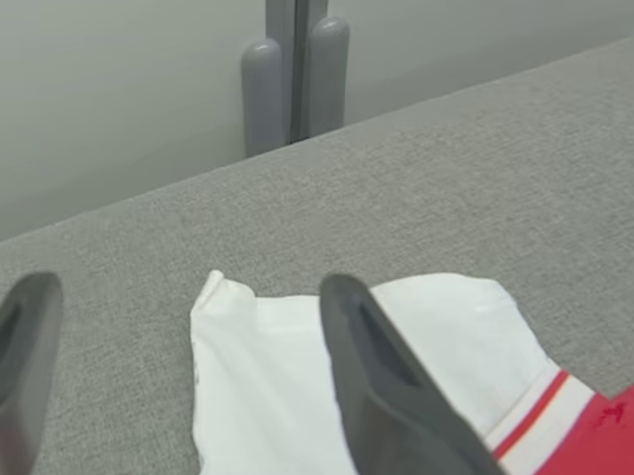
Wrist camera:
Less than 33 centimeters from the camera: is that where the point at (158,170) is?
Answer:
no
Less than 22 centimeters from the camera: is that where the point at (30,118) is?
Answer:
no
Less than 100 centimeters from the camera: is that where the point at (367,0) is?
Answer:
yes
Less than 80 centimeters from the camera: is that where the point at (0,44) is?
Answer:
yes
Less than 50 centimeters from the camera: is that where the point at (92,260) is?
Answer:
yes
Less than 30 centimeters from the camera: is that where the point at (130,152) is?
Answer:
no
